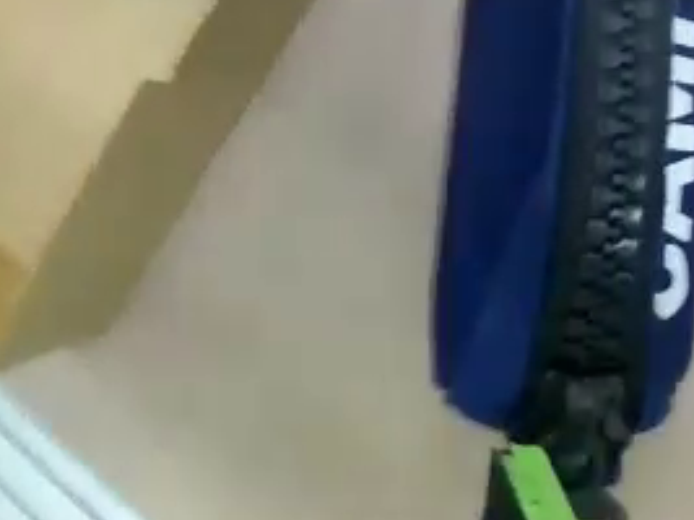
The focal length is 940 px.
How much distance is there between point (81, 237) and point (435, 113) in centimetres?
12.3

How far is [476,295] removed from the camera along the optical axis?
0.239 m

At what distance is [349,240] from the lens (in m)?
0.318

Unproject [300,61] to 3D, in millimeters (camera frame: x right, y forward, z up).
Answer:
(-15, 316, 68)

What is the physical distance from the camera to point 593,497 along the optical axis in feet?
0.788

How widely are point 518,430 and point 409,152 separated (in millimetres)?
112

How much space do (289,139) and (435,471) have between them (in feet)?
0.411

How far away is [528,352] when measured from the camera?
230 mm

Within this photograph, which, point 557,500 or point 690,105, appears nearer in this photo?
point 557,500

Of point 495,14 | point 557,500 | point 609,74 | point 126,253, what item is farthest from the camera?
point 126,253

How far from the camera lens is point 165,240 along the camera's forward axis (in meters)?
0.328

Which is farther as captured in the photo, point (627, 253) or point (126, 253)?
point (126, 253)

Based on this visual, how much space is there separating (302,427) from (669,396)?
0.130 meters

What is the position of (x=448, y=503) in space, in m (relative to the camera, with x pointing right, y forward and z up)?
(0.037, 0.319, -0.084)

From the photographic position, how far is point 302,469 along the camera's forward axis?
12.92 inches

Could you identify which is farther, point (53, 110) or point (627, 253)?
point (53, 110)

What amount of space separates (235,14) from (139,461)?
0.173 m

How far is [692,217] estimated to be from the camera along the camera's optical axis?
0.277m

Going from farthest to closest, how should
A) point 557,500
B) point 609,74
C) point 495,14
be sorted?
point 495,14 > point 609,74 > point 557,500

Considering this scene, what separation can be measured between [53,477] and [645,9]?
0.430m

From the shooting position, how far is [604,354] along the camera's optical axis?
0.222 meters

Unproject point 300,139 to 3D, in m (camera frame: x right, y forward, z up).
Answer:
(-0.016, 0.319, 0.041)

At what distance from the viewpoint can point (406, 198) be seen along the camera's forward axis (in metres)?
0.313
